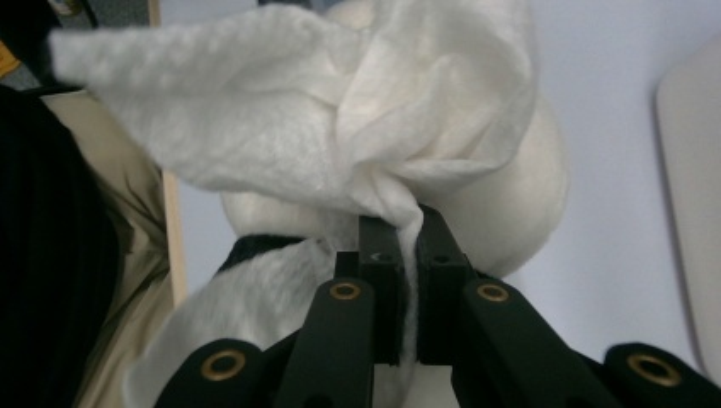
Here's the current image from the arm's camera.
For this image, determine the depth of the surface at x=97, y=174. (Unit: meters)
~0.327 m

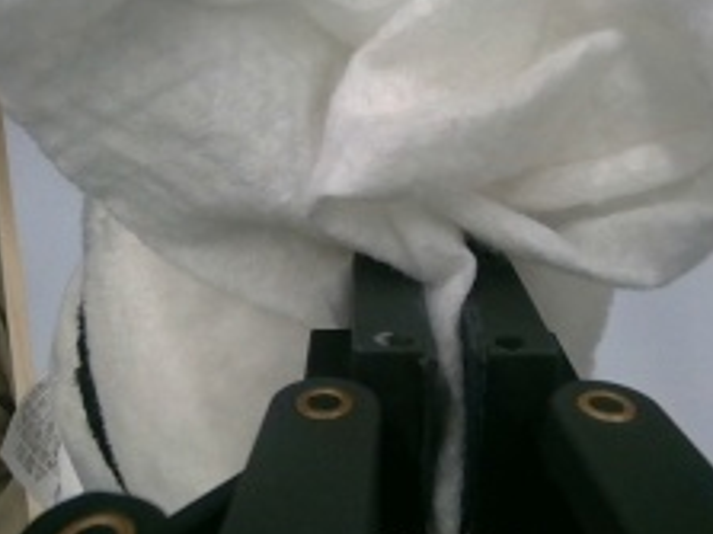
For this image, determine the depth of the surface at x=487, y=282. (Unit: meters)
~0.092 m

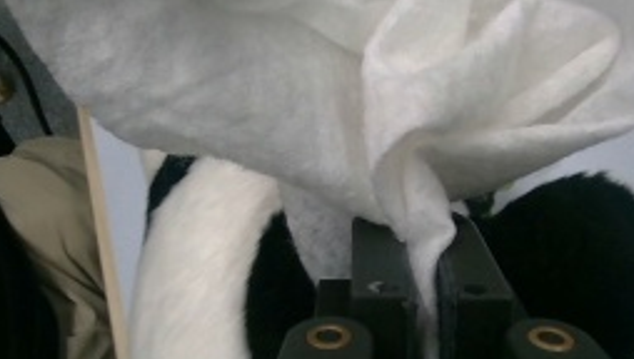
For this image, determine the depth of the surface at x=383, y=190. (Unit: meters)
~0.092 m

